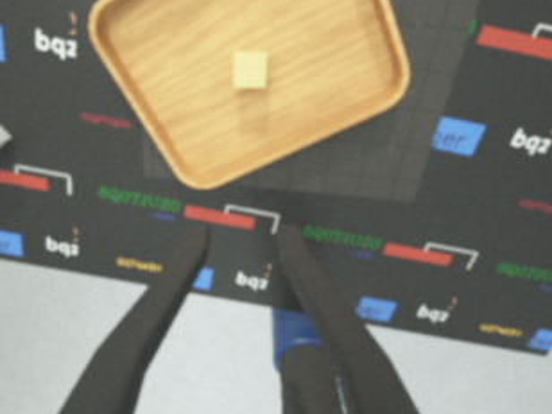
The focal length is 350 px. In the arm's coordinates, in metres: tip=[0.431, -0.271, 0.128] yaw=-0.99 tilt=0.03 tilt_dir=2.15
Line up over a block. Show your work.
Block: at (250, 69)
Spot straight below the gripper: (252, 118)
Gap right in the image ≈ -0.003 m
Gap up in the image ≈ 0.054 m
Image right, in the arm's axes = (cos(yaw), sin(yaw)) = (cos(-0.99), sin(-0.99)) = (0.549, -0.836)
Image up, in the arm's axes = (-sin(yaw), cos(yaw)) = (0.836, 0.549)
Move = gap right × image right + gap up × image up = -0.003 × (0.549, -0.836) + 0.054 × (0.836, 0.549) = (0.043, 0.032) m
Goal = tip + move = (0.431, -0.271) + (0.043, 0.032) = (0.474, -0.239) m
Length of the move = √(0.043² + 0.032²) = 0.054 m
Lined up before moving (within 0.02 m)? 0.054 ≥ 0.02, so no
